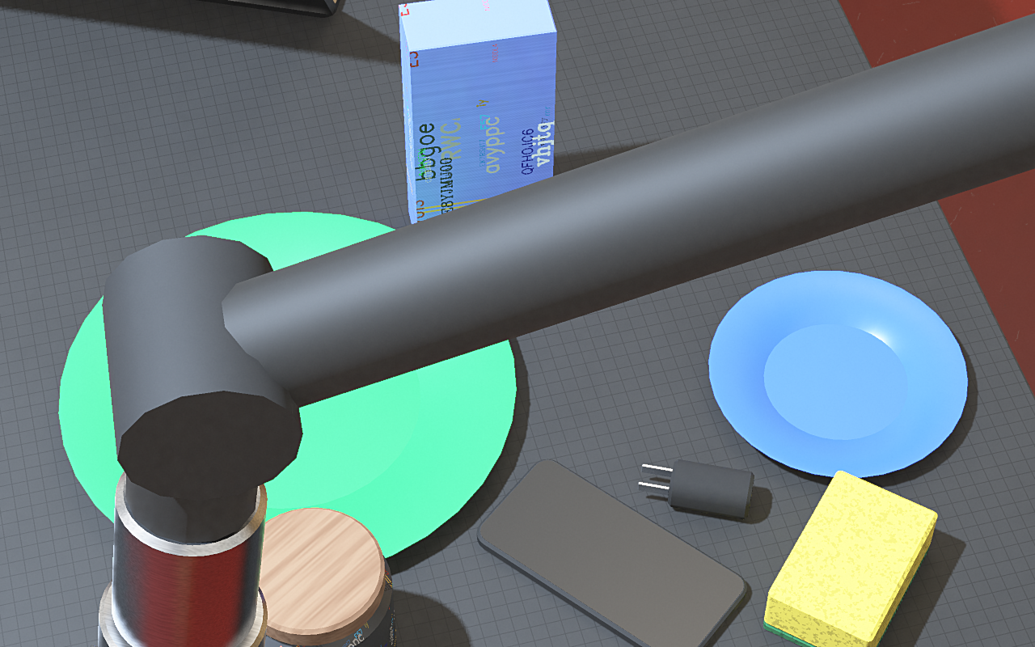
**Question:** Work out how far the box at [475, 99] is from the camera's viewpoint. (Unit: feet) Tell me briefly.
**Answer:** Roughly 4.4 feet.

**Question:** Which one is closer to the lens, the jar at [325, 582] or pixel [737, 246], in this image? Tell me briefly.
**Answer:** That would be pixel [737, 246].

**Question:** I'd like the distance from the camera to the sponge at [850, 567]. (Unit: feet) Tell me briefly.
**Answer:** Estimated at 4.2 feet.

**Question:** How far away from the viewer does the plate at [838, 374] sit, in feet? Tell me briefly.
**Answer:** I'd estimate 4.6 feet.

